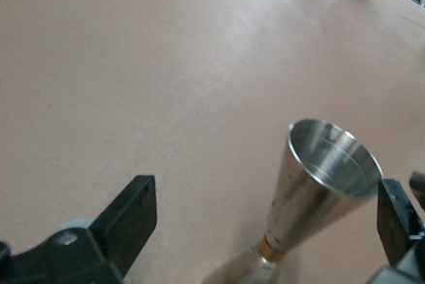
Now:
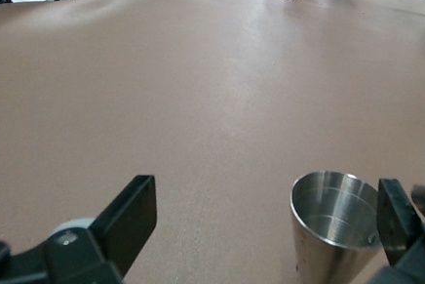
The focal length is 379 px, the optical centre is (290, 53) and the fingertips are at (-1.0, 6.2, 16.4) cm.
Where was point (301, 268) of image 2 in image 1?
[278, 204]
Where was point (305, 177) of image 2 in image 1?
[304, 122]
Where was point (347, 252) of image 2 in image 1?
[331, 196]
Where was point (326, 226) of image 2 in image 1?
[313, 172]
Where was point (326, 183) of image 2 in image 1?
[322, 134]
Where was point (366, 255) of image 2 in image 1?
[347, 204]
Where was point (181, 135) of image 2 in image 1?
[175, 64]
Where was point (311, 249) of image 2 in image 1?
[297, 184]
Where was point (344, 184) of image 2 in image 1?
[339, 141]
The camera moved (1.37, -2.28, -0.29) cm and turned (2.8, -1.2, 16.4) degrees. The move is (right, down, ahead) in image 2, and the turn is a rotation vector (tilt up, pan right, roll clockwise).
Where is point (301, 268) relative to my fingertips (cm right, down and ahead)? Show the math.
Same point in image 1: (278, 204)
Lens distortion: small
Corrected for the turn = (278, 204) rotated by (-2.8, 1.2, -16.4) degrees = (332, 222)
Disparity in y = 222 − 268 = -46 px
Pixels from centre = 222 − 53 = 169 px
Depth = (focal length × move down − pixels from centre × move ahead) ÷ disparity = (379 × (-2.28) − 169 × (-0.29)) ÷ (-46) = (-864.12 − (-49.01)) ÷ (-46) = -815.11 ÷ (-46) = 17.7 cm
Right of the camera = (x − centre x) × depth ÷ focal length = (301 − 290) × 17.7 ÷ 379 = 0.5 cm
Down from the camera = (y − centre y) × depth ÷ focal length = (268 − 53) × 17.7 ÷ 379 = 10.0 cm
Offset = (right, down, depth) − fingertips = (0.5, 10.0, 17.7) − (-1.0, 6.2, 16.4) = (1.5, 3.8, 1.3) cm
Between the fingers? no
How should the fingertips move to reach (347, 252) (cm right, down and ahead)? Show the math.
Same point in image 1: (331, 196)
Lens distortion: small
Corrected for the turn = (331, 196) rotated by (-2.8, 1.2, -16.4) degrees = (382, 199)
Disparity in y = 199 − 252 = -53 px
Pixels from centre = 199 − 53 = 146 px
Depth = (focal length × move down − pixels from centre × move ahead) ÷ disparity = (379 × (-2.28) − 146 × (-0.29)) ÷ (-53) = (-864.12 − (-42.34)) ÷ (-53) = -821.78 ÷ (-53) = 15.5 cm
Right of the camera = (x − centre x) × depth ÷ focal length = (347 − 290) × 15.5 ÷ 379 = 2.3 cm
Down from the camera = (y − centre y) × depth ÷ focal length = (252 − 53) × 15.5 ÷ 379 = 8.1 cm
Offset = (right, down, depth) − fingertips = (2.3, 8.1, 15.5) − (-1.0, 6.2, 16.4) = (3.3, 1.9, -0.9) cm
Between the fingers? no
